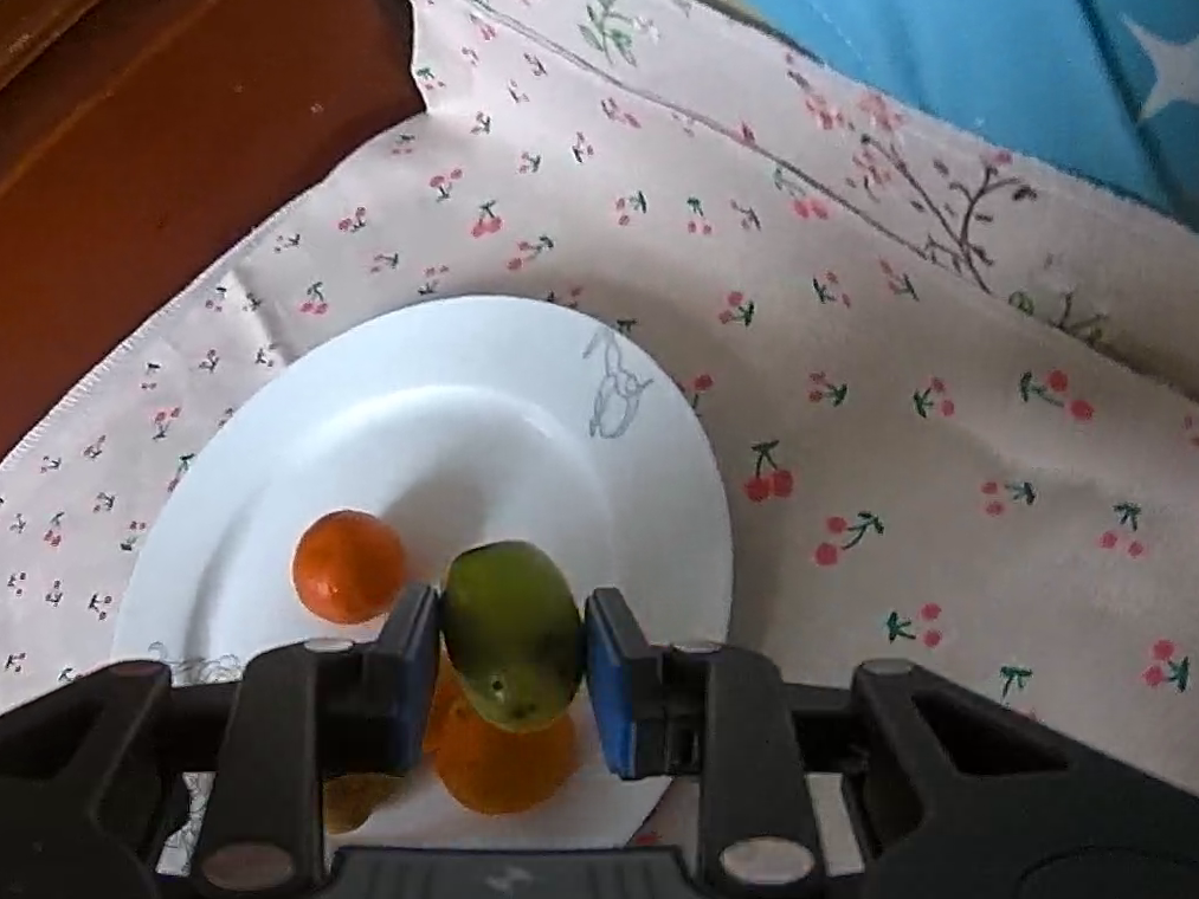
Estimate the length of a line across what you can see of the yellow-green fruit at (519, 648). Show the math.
True size ≈ 3.1 cm
Edge pixels: (477, 549), (551, 721)
Size in the image = √((551 - 477)² + (721 - 549)²) = 187 px
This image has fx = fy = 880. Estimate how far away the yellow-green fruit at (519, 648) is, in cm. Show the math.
Distance = focal length × true size / size in the image = 880 × 3.1 / 187 = 14.6 cm
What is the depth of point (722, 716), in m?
0.082
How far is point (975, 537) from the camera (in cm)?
18.0
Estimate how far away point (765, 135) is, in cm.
20.7
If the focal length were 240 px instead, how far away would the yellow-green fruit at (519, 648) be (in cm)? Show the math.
Distance = focal length × true size / size in the image = 240 × 3.1 / 187 = 4.0 cm
